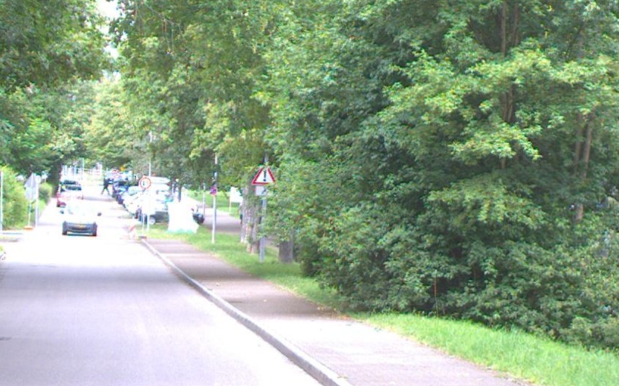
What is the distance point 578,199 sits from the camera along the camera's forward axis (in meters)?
44.5

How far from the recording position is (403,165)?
45195 millimetres

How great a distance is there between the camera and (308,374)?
31046mm

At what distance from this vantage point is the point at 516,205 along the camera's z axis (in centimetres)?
4300

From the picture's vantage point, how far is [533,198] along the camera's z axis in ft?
151

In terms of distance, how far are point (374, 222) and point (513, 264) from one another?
9.39ft

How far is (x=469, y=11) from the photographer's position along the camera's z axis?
43.6 meters

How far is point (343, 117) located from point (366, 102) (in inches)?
151

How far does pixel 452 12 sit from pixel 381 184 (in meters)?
3.37

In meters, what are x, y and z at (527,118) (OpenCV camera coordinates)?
(3.86, -1.31, 45.19)

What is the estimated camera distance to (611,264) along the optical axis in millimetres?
43960

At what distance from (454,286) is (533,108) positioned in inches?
134

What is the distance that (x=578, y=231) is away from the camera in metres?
44.3

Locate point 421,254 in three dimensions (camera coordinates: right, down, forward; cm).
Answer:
(197, 107, 4479)

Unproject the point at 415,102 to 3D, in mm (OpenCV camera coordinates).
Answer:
(1805, -1532, 43346)

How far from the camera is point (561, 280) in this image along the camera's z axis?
44.0 m
